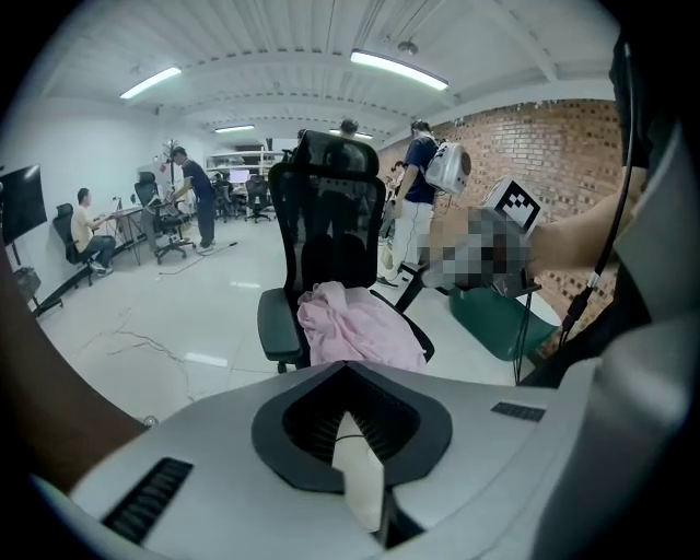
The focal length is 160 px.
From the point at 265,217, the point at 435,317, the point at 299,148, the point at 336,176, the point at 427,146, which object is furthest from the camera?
the point at 265,217

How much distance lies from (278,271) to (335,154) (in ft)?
5.051

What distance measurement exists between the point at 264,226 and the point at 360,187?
3.376 m

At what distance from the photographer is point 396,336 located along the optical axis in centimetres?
56.3

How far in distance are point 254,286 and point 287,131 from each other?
17.886ft

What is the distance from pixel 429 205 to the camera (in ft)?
4.580

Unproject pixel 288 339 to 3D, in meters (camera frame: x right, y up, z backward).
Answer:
(-0.122, -0.136, -0.325)

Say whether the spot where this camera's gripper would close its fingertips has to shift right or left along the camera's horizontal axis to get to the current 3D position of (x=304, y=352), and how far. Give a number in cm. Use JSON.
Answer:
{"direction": "left", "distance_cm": 13.9}

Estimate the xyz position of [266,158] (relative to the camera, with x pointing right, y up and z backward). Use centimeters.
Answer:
(-248.4, 366.3, -422.8)

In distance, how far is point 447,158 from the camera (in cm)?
104.7

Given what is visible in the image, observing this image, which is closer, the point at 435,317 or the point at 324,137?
the point at 324,137

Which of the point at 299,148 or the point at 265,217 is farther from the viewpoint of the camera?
the point at 265,217

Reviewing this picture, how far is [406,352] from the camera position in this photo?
1.653 ft

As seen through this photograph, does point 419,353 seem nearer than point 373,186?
Yes

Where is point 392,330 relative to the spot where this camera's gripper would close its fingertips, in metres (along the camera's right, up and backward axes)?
(0.164, -0.155, -0.477)

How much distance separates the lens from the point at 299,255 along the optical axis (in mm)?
623

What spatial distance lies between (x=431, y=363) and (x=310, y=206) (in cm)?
124.8

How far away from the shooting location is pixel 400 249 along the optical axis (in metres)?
1.600

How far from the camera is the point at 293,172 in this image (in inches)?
21.04

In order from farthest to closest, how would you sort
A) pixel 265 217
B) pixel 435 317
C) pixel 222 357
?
pixel 265 217
pixel 435 317
pixel 222 357

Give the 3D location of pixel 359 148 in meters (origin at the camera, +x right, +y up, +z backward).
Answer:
(0.055, 0.532, -0.590)

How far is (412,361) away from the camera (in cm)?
49.0

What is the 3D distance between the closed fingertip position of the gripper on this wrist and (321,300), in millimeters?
523

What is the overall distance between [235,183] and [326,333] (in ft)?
17.532

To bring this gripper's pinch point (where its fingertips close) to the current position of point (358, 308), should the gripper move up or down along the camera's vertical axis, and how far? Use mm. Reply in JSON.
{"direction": "down", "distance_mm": 82}

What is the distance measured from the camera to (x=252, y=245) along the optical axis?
94.88 inches

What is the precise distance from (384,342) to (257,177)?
159.49 inches
